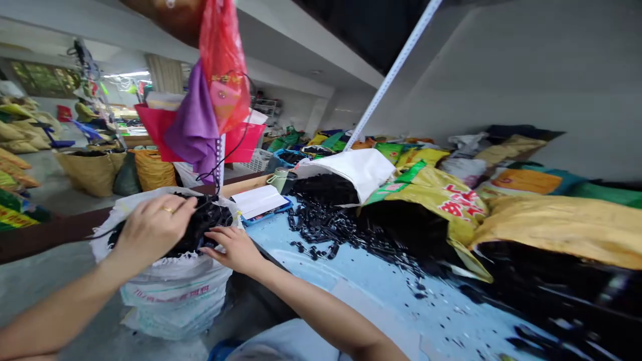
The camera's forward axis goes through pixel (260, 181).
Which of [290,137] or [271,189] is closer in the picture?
[271,189]

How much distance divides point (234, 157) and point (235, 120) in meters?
0.175

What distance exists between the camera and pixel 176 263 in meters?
0.309

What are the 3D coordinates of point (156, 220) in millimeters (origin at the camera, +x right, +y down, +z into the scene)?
(-129, 65, 198)

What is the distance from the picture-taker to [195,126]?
35.9 centimetres

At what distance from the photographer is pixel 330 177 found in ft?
3.384

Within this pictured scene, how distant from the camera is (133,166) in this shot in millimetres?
2091

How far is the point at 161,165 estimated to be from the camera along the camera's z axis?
2.043 metres

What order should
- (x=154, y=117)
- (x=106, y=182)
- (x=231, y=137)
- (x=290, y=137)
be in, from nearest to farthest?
(x=154, y=117)
(x=231, y=137)
(x=106, y=182)
(x=290, y=137)

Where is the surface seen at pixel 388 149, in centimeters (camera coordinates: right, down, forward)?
(195.6, -62.7, 241.0)

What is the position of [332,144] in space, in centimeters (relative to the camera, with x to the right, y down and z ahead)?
(120.8, -81.0, 263.0)

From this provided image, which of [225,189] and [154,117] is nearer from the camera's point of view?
[154,117]

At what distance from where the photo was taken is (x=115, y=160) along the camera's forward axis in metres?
2.110

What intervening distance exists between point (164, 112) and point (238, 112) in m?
0.179

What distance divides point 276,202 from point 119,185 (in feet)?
8.146

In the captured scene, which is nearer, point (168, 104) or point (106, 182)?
point (168, 104)

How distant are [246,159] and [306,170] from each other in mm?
540

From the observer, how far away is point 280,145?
381.2 centimetres

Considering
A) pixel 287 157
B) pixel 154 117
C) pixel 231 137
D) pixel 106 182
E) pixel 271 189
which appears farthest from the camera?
pixel 106 182

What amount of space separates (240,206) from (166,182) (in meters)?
1.912

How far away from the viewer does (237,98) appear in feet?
1.228

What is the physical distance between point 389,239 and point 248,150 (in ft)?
2.362

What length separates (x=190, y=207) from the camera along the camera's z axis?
241 mm
